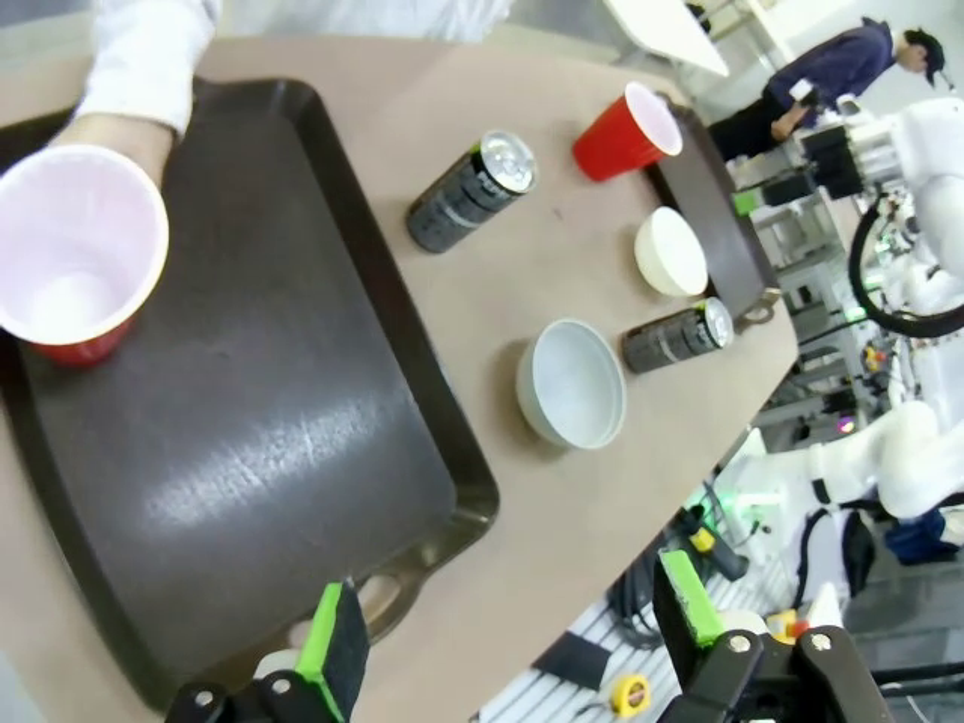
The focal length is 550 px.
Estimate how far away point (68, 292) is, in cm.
26.0
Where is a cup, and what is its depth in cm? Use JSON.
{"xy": [634, 134], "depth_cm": 54.6}
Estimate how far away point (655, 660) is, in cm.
70.6
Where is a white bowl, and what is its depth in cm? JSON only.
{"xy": [570, 384], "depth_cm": 50.4}
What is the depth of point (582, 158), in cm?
61.8
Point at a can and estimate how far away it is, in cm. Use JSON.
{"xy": [493, 172], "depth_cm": 35.7}
